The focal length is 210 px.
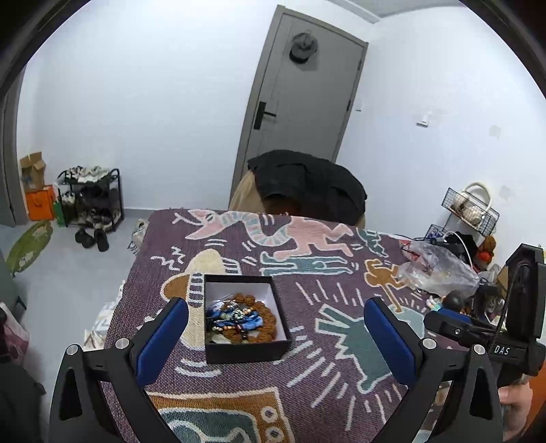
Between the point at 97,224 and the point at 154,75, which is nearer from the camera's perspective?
the point at 154,75

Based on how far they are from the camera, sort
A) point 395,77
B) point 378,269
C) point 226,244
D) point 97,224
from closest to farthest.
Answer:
point 226,244, point 378,269, point 395,77, point 97,224

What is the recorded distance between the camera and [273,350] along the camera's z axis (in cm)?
23.5

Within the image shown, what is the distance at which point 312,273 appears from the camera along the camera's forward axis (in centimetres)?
44.5

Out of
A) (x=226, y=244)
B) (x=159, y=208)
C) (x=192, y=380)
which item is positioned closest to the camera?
(x=192, y=380)

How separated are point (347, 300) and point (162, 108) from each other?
5.629 feet

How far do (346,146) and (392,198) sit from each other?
741 millimetres

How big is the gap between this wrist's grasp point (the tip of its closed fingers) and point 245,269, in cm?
28.5

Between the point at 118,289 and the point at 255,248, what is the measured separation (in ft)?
3.731

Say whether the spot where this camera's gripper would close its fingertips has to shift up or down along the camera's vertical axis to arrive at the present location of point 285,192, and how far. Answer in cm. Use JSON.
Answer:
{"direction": "up", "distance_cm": 18.6}

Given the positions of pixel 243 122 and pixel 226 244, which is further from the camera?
pixel 243 122

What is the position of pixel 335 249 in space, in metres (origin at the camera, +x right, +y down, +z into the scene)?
(0.163, 0.034, 0.552)

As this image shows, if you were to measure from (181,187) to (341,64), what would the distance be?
5.810 ft

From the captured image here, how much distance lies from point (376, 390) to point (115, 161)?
6.706ft

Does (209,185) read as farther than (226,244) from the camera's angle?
Yes

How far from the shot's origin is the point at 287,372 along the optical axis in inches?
9.67

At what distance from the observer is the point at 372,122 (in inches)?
52.04

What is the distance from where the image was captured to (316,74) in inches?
52.13

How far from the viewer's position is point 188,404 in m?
0.172

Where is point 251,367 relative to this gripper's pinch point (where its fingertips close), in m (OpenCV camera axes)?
(-0.031, 0.140, 0.112)

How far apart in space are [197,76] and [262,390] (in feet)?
5.862

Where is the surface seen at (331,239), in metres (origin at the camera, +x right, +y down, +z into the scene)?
(0.159, 0.007, 0.583)

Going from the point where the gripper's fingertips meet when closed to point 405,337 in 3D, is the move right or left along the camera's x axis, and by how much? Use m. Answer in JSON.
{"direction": "right", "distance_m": 0.057}

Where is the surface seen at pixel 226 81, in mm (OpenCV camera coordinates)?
(-370, -1181, 1239)

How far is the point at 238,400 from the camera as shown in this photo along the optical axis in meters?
0.196

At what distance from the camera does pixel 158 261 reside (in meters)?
0.354

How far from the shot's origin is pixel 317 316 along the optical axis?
0.347 metres
